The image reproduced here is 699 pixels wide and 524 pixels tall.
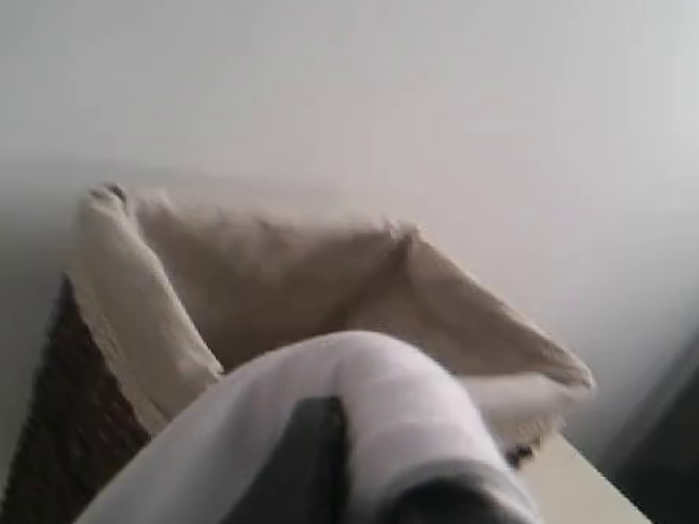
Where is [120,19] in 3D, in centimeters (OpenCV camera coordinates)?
(-15.5, -16.4, 52.3)

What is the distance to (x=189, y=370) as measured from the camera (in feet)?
1.314

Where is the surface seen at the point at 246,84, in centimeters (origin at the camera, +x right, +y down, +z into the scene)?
(-8.2, -14.1, 61.1)

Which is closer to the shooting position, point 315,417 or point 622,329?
point 315,417

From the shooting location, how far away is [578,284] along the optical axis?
3.772 feet

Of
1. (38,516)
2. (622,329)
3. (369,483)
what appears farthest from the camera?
(622,329)

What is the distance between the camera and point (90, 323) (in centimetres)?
49.4

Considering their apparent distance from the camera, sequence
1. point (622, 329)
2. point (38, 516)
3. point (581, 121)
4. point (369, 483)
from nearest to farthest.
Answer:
1. point (369, 483)
2. point (38, 516)
3. point (581, 121)
4. point (622, 329)

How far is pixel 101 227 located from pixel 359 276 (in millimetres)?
268

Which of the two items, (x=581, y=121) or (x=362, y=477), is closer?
(x=362, y=477)

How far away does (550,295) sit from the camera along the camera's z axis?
111.9 cm

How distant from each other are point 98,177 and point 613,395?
1214 millimetres

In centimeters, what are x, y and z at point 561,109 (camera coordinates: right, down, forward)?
(23.6, -17.1, 86.4)

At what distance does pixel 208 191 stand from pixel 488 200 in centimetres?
36.7

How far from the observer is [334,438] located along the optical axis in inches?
3.95

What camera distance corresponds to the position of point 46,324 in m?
0.641

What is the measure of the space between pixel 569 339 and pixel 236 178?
760 millimetres

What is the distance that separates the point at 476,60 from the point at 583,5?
0.453 ft

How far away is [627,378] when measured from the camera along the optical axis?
4.928ft

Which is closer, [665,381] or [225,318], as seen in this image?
[225,318]

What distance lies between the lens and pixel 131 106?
566 millimetres

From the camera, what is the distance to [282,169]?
0.685 metres

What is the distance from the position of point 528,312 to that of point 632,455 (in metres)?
0.808
